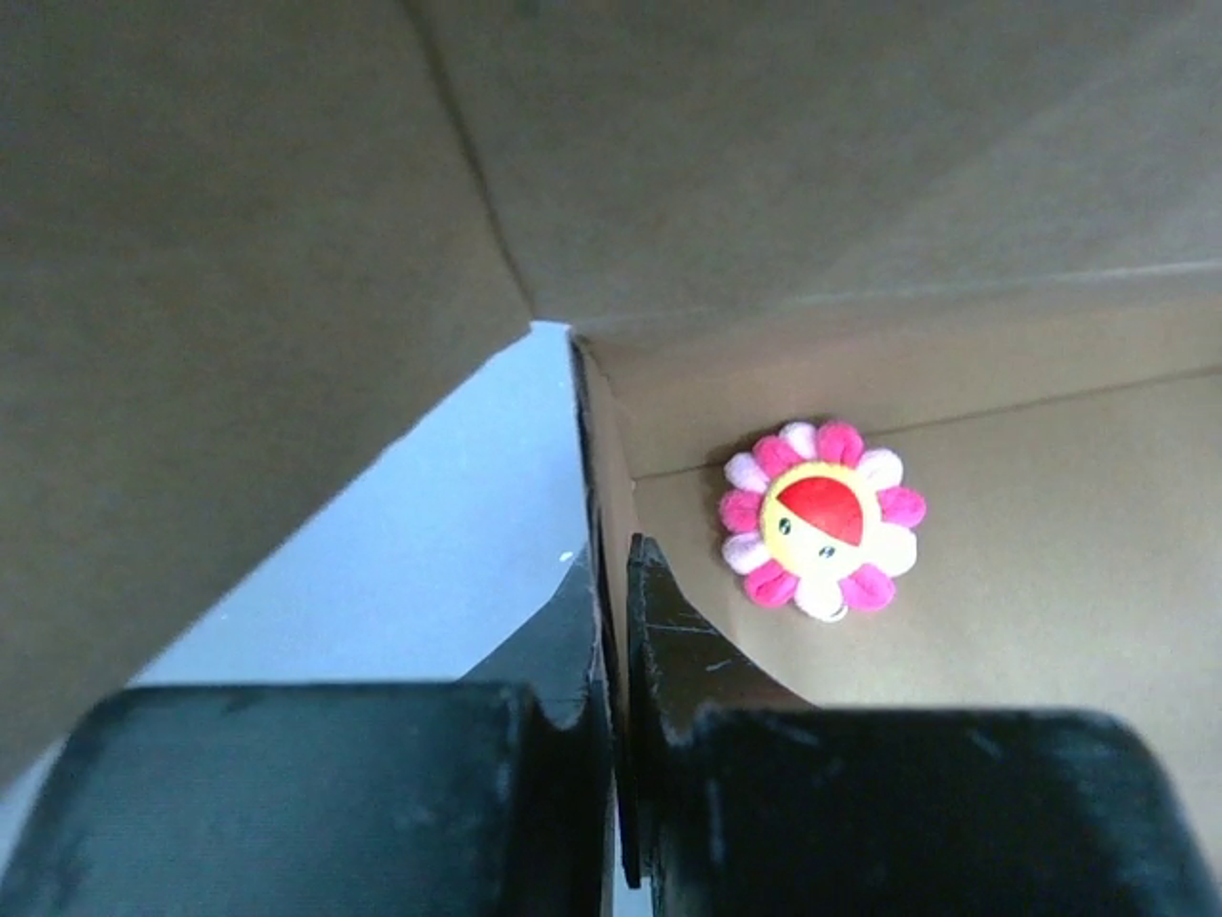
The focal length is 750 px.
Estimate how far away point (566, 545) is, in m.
0.275
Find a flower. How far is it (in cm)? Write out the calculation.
Pixel: (823, 522)
Opposite edges: (727, 498), (915, 540)
Apparent size = √((915 - 727)² + (540 - 498)²) = 193 px
Actual size ≈ 6.3 cm
Depth = focal length · actual size / apparent size = 750 · 6.3 / 193 = 24.5 cm
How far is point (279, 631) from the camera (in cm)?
27.0
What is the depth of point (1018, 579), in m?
0.247
